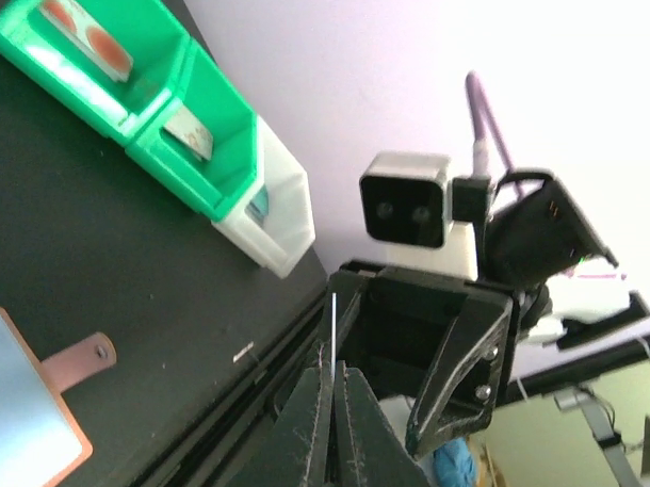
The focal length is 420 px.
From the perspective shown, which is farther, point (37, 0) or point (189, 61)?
point (189, 61)

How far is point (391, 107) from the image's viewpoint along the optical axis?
0.73 metres

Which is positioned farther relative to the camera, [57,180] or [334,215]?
[334,215]

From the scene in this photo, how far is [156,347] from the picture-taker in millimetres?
337

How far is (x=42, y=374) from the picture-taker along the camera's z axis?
0.794 feet

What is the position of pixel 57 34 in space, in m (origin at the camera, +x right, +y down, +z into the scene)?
(-0.253, -0.197, 0.394)

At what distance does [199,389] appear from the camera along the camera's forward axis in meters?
0.36

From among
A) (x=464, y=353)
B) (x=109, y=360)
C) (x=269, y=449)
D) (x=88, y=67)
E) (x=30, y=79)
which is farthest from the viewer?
(x=88, y=67)

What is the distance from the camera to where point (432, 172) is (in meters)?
0.19

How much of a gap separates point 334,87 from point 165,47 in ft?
1.15

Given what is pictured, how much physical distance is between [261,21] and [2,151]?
1.958 ft

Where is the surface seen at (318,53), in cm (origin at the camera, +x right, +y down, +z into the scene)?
(-1.2, -34.1, 75.0)

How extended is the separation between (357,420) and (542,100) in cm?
73.6

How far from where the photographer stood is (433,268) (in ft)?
0.81

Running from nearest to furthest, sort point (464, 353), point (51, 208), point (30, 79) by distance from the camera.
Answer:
point (464, 353) → point (51, 208) → point (30, 79)

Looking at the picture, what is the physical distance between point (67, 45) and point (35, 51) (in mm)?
102

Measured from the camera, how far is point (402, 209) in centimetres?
20.4

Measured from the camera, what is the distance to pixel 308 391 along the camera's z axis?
0.253 feet

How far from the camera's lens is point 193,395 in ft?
1.15

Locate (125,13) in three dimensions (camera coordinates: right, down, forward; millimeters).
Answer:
(-215, -248, 449)

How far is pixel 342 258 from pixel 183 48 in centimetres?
46.2

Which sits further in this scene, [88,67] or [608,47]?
[608,47]

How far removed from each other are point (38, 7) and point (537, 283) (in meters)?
0.48
